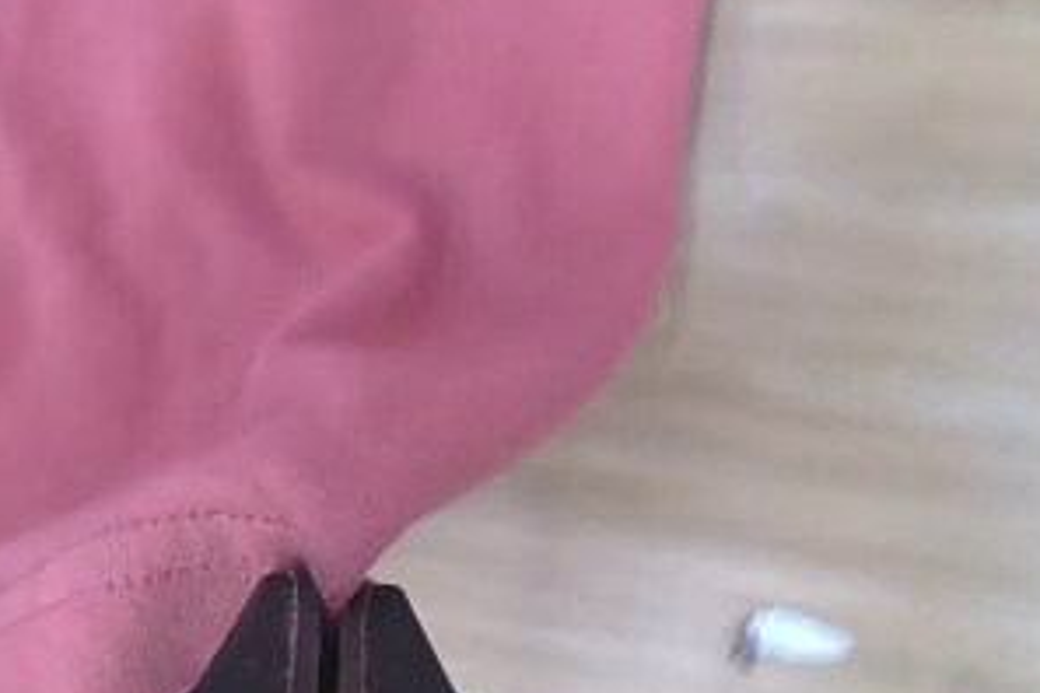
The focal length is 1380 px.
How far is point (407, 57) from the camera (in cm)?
23.6
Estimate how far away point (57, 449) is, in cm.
25.1
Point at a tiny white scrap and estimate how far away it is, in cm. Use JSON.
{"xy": [779, 635], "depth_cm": 24.1}
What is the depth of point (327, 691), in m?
0.117
